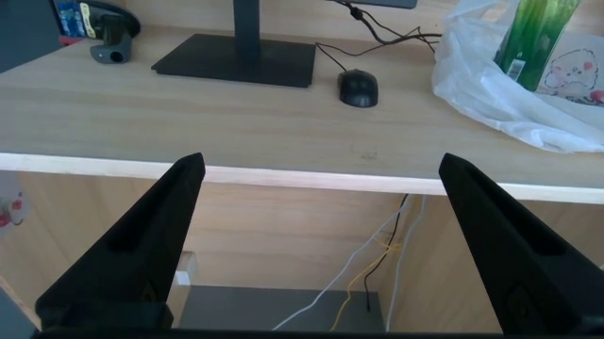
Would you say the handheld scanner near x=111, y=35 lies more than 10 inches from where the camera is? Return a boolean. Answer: True
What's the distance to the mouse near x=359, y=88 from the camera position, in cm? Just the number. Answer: 37.7
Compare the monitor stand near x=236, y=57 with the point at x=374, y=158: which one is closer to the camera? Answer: point at x=374, y=158
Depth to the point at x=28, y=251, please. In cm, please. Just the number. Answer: 40.9
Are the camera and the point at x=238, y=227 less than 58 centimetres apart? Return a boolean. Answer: False
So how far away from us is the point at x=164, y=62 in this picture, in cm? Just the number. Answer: 42.9
